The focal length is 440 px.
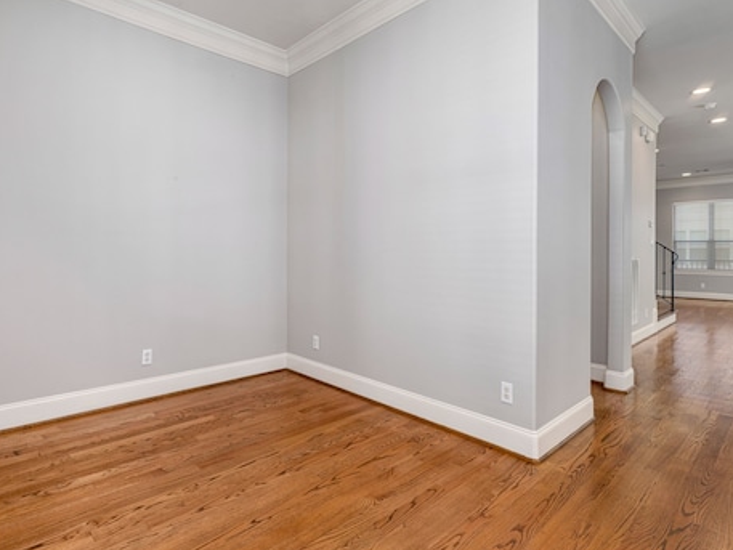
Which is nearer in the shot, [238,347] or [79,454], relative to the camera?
[79,454]

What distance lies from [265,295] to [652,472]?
294cm

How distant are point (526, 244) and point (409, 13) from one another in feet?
5.77

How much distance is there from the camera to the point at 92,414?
2.93 metres

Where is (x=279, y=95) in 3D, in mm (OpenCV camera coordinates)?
(-791, -1637, 3884)

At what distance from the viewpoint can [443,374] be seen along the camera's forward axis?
2799 mm

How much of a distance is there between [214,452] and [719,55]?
515 centimetres

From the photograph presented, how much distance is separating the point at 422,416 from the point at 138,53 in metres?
3.21

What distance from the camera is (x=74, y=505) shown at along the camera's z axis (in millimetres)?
1946

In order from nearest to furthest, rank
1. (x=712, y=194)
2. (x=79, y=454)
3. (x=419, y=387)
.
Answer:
(x=79, y=454)
(x=419, y=387)
(x=712, y=194)

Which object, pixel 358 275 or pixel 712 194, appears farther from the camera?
pixel 712 194

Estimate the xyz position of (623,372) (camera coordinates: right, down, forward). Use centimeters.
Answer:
(203, 77, 359)

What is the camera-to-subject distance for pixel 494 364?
8.35ft

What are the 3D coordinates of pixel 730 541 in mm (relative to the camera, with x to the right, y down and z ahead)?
(1406, 1023, 1798)

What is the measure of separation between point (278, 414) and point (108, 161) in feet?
6.81

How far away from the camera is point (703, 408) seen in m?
3.26

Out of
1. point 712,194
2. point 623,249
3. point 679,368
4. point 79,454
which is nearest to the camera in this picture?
point 79,454

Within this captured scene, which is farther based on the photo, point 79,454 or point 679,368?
point 679,368

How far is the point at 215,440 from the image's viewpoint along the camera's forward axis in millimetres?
2617

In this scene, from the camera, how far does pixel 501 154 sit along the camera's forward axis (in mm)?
2443

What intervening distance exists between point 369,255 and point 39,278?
2140 mm

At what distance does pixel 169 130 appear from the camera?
3.21m

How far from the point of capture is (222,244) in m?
3.57
